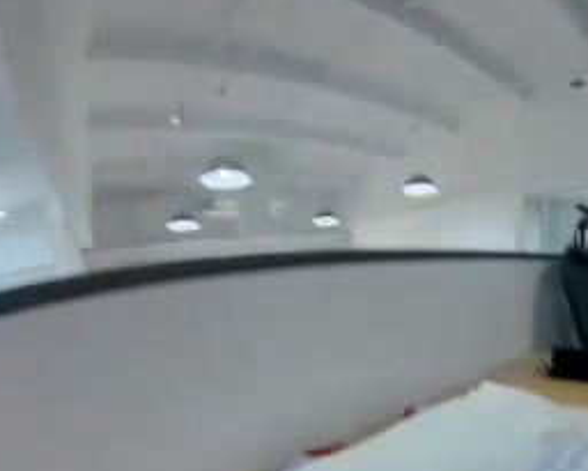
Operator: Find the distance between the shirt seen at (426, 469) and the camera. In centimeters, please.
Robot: 29.9 cm, roughly.
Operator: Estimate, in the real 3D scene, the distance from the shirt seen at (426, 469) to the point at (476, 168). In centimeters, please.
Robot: Straight line: 645.1 cm.
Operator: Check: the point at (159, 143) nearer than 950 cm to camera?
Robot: Yes.
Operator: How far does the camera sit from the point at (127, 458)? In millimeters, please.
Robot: Somewhere near 322 mm.
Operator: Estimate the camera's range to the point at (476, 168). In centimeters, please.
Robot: The depth is 581.8 cm.
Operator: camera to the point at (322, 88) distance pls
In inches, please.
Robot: The point at (322, 88) sits about 196.2 in away.
